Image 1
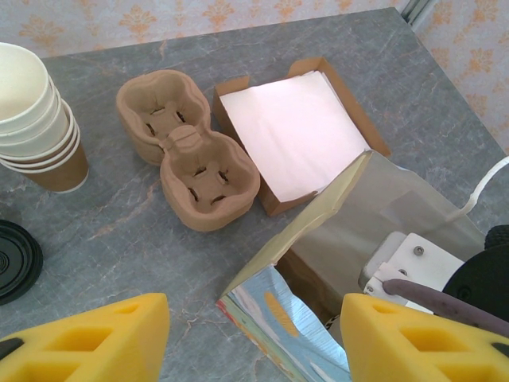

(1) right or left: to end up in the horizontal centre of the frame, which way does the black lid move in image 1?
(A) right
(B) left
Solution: A
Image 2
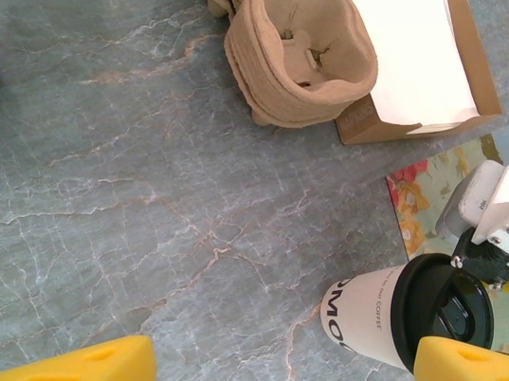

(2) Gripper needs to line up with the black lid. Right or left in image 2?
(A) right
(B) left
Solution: A
